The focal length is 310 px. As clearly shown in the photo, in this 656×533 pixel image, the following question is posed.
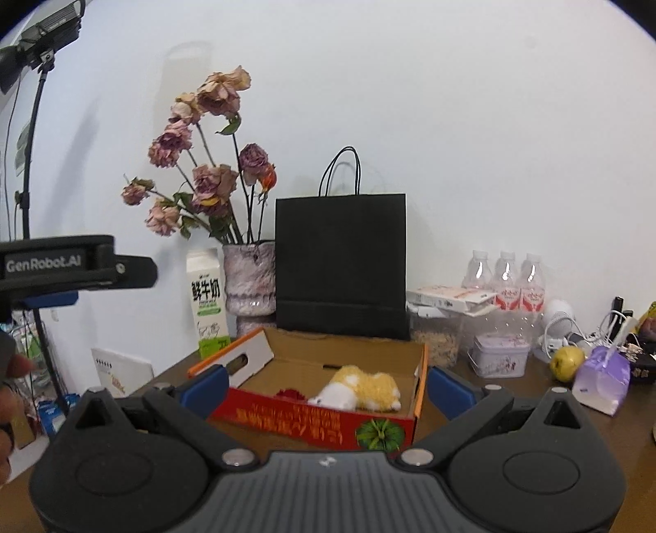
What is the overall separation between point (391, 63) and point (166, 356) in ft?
3.440

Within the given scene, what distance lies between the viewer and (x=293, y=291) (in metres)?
0.594

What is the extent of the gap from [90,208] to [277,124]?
0.804 meters

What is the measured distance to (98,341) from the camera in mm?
985

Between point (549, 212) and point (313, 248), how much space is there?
20.62 inches

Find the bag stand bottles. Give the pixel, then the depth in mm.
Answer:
(506, 279), 563 mm

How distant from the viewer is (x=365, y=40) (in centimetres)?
52.4

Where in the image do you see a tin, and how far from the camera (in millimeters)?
(499, 355), 489 millimeters

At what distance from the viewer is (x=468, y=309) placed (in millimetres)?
477

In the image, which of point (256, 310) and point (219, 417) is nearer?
point (219, 417)

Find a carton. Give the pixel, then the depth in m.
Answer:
[207,304], 0.598 m

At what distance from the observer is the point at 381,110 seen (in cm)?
56.6

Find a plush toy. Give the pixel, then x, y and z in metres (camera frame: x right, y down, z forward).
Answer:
(361, 392), at (0.045, 0.136, 0.414)

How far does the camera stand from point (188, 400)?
94 mm

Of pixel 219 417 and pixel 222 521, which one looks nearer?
pixel 222 521

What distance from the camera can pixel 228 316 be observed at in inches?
25.88

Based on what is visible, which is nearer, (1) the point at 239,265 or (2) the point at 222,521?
(2) the point at 222,521

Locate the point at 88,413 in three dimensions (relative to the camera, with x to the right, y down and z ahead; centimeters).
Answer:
(-6.9, 3.4, 6.2)

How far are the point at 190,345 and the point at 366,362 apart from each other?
56.8cm

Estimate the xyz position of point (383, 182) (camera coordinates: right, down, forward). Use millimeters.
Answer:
(116, -239, 606)

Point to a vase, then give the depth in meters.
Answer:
(249,279), 0.595 meters

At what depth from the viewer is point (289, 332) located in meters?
0.598

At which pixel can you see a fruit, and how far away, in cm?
[567, 363], 41.5 cm
